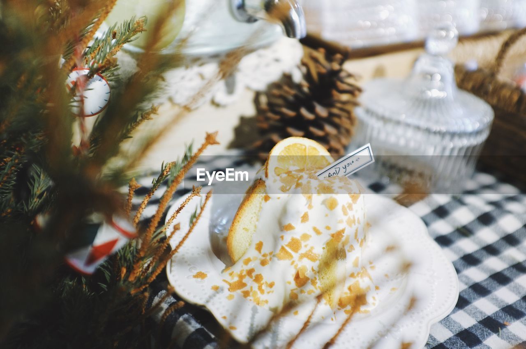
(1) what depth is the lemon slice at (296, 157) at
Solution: 17.0 inches.
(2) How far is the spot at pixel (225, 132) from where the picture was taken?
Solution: 25.4 inches.
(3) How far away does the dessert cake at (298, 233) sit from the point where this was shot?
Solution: 15.9 inches.
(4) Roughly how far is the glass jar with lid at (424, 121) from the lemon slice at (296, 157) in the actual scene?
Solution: 8.3 inches.
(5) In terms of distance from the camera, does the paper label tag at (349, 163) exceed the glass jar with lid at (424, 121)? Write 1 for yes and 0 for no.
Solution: 0
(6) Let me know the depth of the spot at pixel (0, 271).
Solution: 10.6 inches.
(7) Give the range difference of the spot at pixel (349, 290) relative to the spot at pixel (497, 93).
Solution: -8.6 inches.
